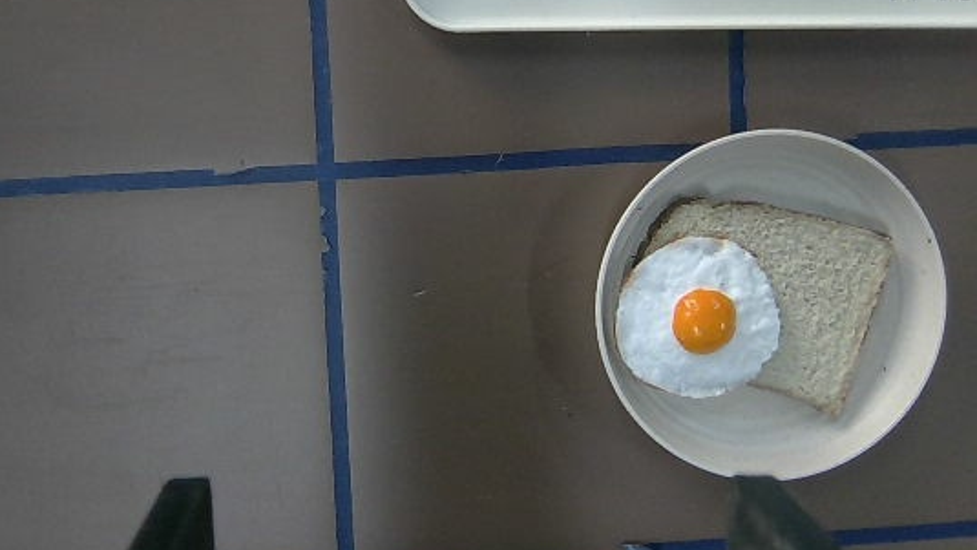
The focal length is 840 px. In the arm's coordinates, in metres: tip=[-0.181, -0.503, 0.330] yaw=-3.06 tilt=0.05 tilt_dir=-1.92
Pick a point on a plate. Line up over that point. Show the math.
Plate: at (777, 452)
Where the gripper would land: (407, 258)
Gap right in the image ≈ 0.213 m
Gap up in the image ≈ -0.114 m
Image right, in the arm's axes = (cos(yaw), sin(yaw)) = (cos(-3.06), sin(-3.06)) = (-0.997, -0.082)
Image up, in the arm's axes = (-sin(yaw), cos(yaw)) = (0.082, -0.997)
Move = gap right * image right + gap up * image up = 0.213 * (-0.997, -0.082) + (-0.114) * (0.082, -0.997) = (-0.222, 0.096) m
Target = tip + move = (-0.181, -0.503) + (-0.222, 0.096) = (-0.403, -0.407) m
Distance to move = sqrt((-0.222)^2 + 0.096^2) = 0.242 m
Already lined up (within 0.02 m)? 0.242 >= 0.02, so no
